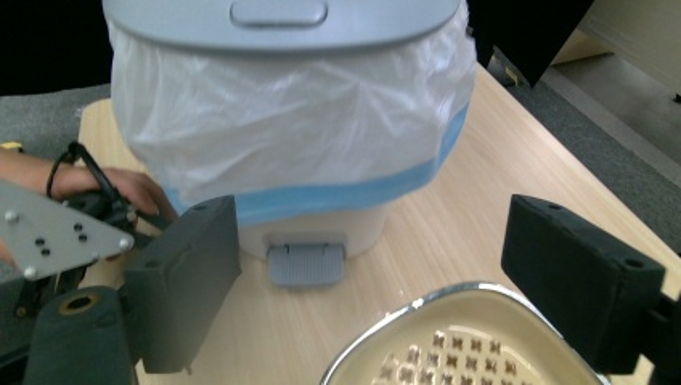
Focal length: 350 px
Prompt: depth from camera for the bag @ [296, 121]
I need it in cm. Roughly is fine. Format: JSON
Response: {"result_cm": 16}

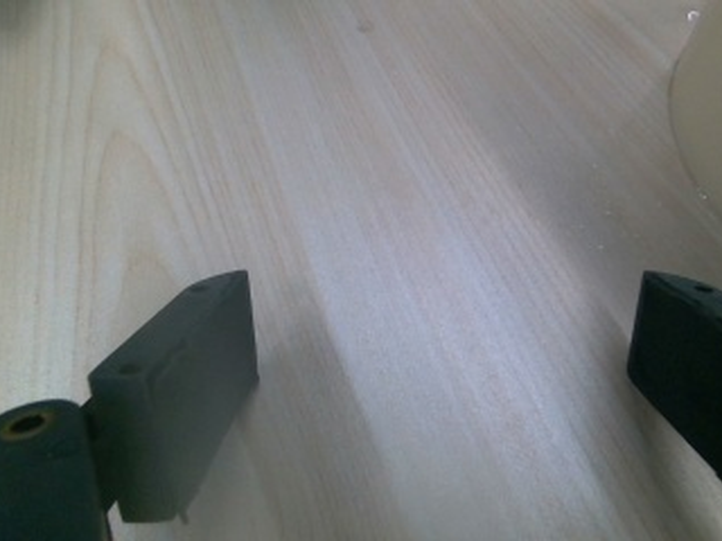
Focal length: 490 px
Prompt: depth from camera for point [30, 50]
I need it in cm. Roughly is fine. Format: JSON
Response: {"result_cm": 16}

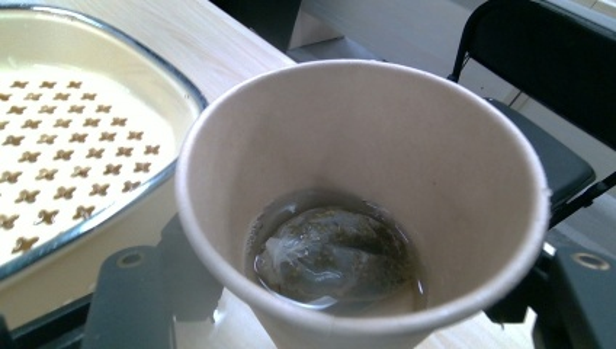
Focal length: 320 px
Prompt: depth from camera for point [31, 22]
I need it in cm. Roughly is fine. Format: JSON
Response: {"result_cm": 15}

